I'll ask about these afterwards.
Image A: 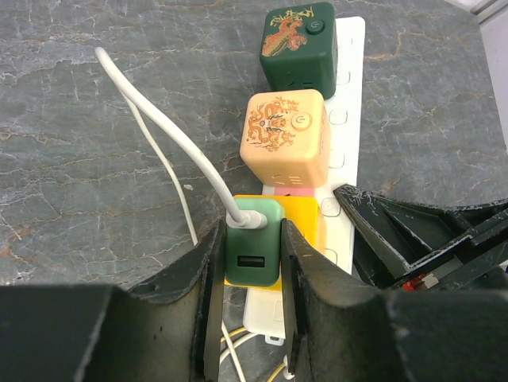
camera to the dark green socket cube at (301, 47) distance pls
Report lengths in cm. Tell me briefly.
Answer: About 23.3 centimeters from the camera.
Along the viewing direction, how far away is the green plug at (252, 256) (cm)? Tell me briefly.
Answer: It's about 13.9 centimeters away.
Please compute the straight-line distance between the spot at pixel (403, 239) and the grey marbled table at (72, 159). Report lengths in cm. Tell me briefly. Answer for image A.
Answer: Roughly 25.2 centimeters in a straight line.
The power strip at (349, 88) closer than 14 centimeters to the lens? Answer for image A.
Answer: nope
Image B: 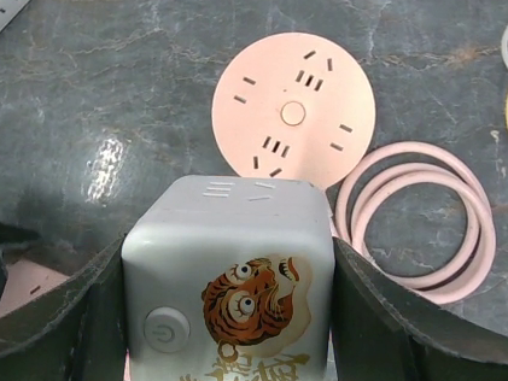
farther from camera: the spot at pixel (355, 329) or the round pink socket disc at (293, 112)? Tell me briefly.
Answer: Looks like the round pink socket disc at (293, 112).
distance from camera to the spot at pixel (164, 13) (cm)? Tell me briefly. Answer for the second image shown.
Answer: Maybe 31.9 centimeters.
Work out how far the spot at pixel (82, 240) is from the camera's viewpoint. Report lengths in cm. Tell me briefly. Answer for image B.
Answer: Around 32.4 centimeters.
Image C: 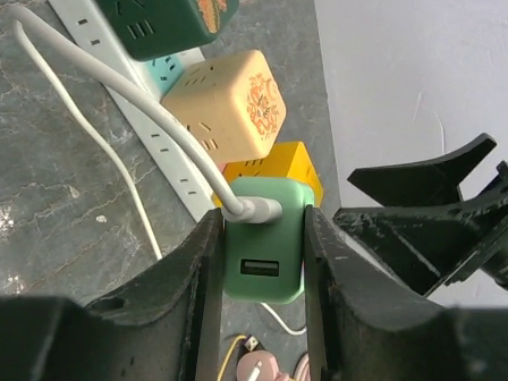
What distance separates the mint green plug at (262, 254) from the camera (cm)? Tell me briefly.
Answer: It's roughly 14.1 centimeters from the lens.
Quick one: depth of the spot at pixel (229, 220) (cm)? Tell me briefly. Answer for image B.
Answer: The depth is 12.7 centimeters.
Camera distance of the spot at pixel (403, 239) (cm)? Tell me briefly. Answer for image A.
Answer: Around 22.0 centimeters.
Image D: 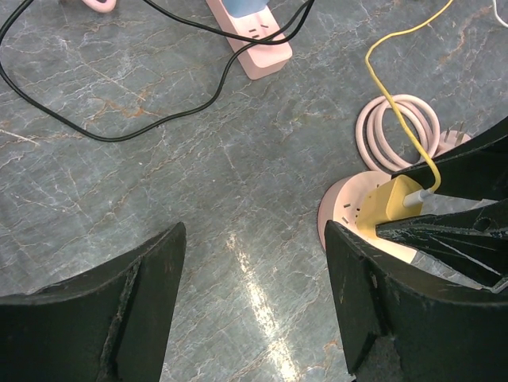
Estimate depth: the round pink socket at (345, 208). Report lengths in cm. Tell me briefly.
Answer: I'd estimate 28.2 centimeters.
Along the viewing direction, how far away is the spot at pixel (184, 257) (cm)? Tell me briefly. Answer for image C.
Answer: It's about 10.2 centimeters away.
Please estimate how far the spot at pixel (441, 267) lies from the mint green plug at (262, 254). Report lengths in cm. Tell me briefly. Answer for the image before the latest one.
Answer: The distance is about 20.1 centimeters.
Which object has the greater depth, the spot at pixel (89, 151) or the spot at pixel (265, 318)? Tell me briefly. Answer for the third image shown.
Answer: My answer is the spot at pixel (265, 318).
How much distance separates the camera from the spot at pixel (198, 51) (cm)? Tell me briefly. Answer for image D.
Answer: 29.4 centimeters or so.
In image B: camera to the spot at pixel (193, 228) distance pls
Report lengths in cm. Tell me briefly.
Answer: Roughly 12.3 centimeters from the viewpoint.
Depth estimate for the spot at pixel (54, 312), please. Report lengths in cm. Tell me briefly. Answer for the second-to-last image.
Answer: 3.6 centimeters, roughly.
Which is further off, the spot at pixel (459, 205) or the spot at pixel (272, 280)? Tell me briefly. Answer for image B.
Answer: Farther: the spot at pixel (459, 205)
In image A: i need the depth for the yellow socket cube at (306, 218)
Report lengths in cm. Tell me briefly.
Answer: It's 19.6 centimeters away.
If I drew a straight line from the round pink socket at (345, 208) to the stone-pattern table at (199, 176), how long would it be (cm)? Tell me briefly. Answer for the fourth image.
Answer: Somewhere around 13.4 centimeters.
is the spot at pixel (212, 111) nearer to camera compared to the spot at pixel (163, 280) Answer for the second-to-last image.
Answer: nope
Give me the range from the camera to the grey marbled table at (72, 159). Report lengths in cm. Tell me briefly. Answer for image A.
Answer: The camera is 23.5 centimeters from the grey marbled table at (72, 159).
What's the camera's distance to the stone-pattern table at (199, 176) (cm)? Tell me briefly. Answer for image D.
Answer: Depth: 27.4 centimeters.
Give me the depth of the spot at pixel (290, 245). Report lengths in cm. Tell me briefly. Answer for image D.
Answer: Around 29.0 centimeters.
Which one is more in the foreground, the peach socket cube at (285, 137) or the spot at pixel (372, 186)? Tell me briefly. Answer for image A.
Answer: The peach socket cube at (285, 137) is closer.
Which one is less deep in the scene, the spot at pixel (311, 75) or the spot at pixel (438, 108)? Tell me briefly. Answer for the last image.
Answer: The nearer one is the spot at pixel (311, 75).
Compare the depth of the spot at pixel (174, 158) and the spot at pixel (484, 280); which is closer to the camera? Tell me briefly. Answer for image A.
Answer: Going with the spot at pixel (484, 280).
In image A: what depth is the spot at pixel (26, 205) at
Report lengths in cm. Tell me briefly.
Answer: Somewhere near 21.7 centimeters.
